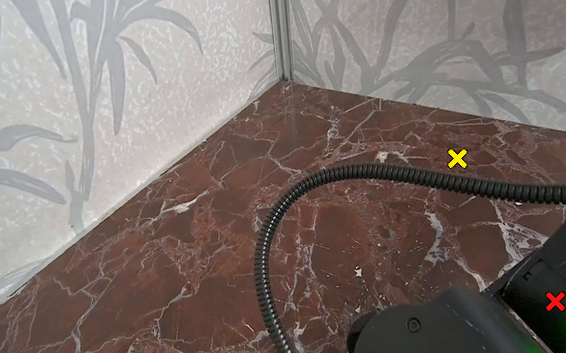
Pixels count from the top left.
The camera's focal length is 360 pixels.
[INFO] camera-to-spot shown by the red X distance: 18.8 centimeters
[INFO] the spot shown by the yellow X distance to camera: 59.8 centimeters
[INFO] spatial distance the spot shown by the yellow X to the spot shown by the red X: 44.0 centimeters
